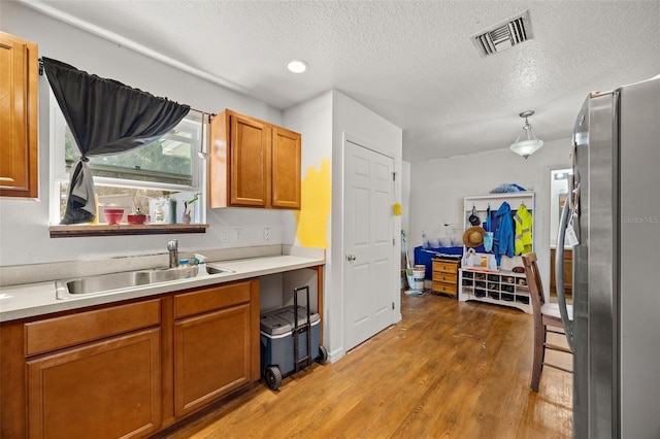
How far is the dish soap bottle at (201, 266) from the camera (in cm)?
204.9
